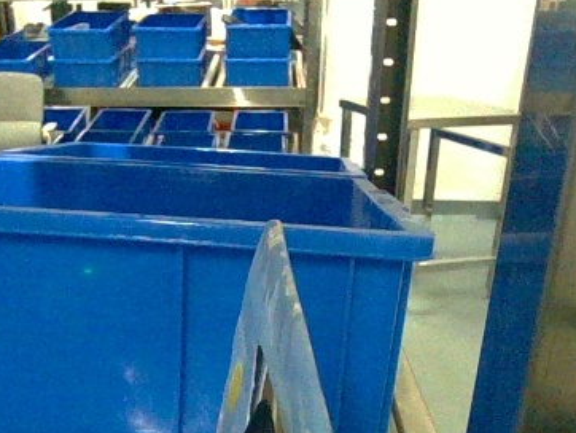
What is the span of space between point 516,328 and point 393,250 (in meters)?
0.139

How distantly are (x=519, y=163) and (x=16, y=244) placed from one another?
0.270 metres

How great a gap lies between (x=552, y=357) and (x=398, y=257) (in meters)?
0.154

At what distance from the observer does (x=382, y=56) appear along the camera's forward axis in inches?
33.09

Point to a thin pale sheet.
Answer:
(279,309)

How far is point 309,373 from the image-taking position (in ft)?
0.292

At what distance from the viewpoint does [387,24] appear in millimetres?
833

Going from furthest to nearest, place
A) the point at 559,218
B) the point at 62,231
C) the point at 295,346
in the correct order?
the point at 62,231 > the point at 559,218 > the point at 295,346

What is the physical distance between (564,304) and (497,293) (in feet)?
0.125

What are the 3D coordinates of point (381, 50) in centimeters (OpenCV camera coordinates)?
(11.6, -20.9, 84.2)

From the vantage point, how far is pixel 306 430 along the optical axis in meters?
0.079

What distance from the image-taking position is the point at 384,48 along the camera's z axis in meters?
0.840

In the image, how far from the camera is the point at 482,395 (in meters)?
0.264

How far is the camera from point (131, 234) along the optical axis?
0.351m

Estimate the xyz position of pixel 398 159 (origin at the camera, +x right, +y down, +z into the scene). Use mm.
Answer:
(144, -73, 870)

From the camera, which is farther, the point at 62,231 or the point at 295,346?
the point at 62,231

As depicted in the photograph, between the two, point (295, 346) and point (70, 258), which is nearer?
point (295, 346)

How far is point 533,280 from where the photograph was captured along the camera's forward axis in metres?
0.221
